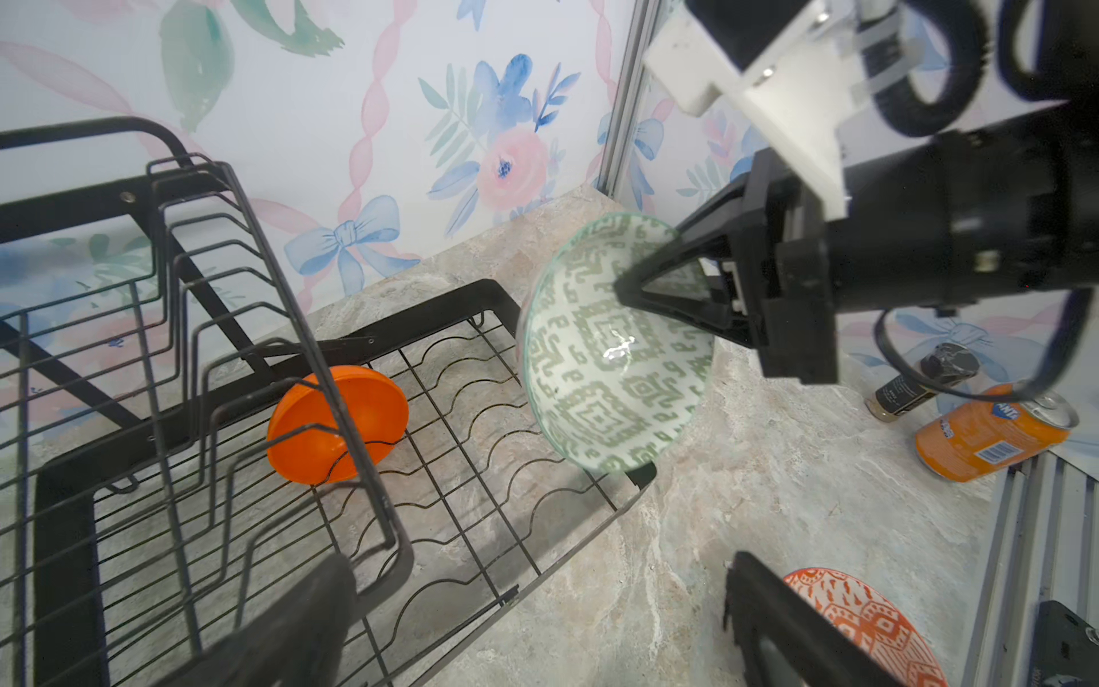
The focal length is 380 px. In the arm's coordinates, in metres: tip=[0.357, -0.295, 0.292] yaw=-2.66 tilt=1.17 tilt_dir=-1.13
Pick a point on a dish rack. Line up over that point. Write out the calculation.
Dish rack: pixel (345, 571)
Spot straight below the gripper: (508, 662)
Offset right in the image ≈ -0.045 m
Offset up in the image ≈ 0.000 m
Image right, in the arm's axes = (cos(yaw), sin(yaw)) = (cos(-2.66), sin(-2.66)) = (-0.886, -0.463)
Image up, in the arm's axes = (-sin(yaw), cos(yaw)) = (0.463, -0.886)
Move = offset right × image right + offset up × image up = -0.045 × (-0.886, -0.463) + 0.000 × (0.463, -0.886) = (0.040, 0.021) m
Goal = tip + move = (0.357, -0.295) + (0.040, 0.021) = (0.397, -0.274) m
Distance to move = √(0.040² + 0.021²) = 0.045 m
Lined up before the move (within 0.02 m)? 0.045 ≥ 0.02, so no
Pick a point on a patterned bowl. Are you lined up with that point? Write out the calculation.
Patterned bowl: pixel (612, 363)
Spot straight below the gripper: (508, 662)
Offset right in the image ≈ 0.057 m
Offset up in the image ≈ 0.131 m
Image right, in the arm's axes = (cos(yaw), sin(yaw)) = (cos(-2.66), sin(-2.66)) = (-0.886, -0.463)
Image up, in the arm's axes = (-sin(yaw), cos(yaw)) = (0.463, -0.886)
Move = offset right × image right + offset up × image up = 0.057 × (-0.886, -0.463) + 0.131 × (0.463, -0.886) = (0.010, -0.142) m
Goal = tip + move = (0.357, -0.295) + (0.010, -0.142) = (0.367, -0.437) m
Distance to move = √(0.010² + (-0.142)²) = 0.142 m
Lined up (within 0.02 m)? 0.142 ≥ 0.02, so no
